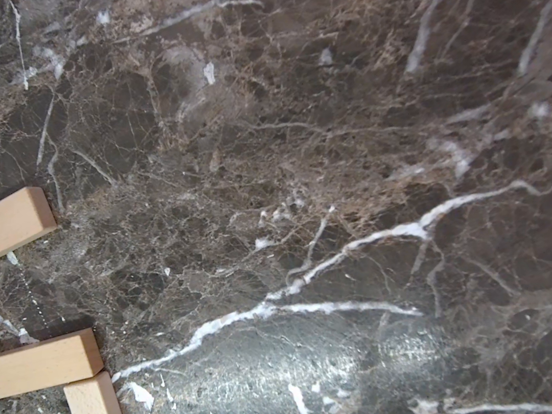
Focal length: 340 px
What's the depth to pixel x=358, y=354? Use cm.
about 21.2 cm

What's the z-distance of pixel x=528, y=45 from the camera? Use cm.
about 19.8 cm

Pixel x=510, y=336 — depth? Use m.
about 0.204 m

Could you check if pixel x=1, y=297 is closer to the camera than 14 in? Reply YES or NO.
YES

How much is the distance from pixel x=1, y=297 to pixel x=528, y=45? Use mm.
about 364 mm

